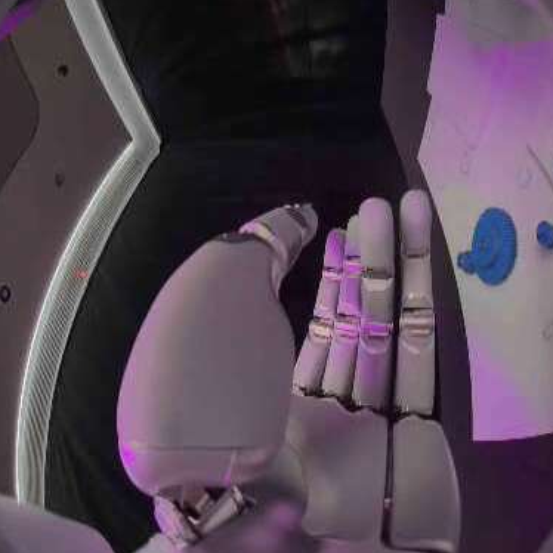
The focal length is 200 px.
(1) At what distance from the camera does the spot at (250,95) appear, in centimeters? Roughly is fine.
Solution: I'd estimate 106 centimeters.
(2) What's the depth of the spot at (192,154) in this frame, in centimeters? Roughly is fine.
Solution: Estimated at 126 centimeters.
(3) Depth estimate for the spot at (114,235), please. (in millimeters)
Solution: Looks like 1210 millimeters.
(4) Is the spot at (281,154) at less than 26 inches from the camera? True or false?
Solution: False.
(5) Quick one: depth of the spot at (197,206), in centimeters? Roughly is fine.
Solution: The camera is 102 centimeters from the spot at (197,206).
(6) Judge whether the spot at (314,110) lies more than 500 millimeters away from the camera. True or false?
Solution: True.
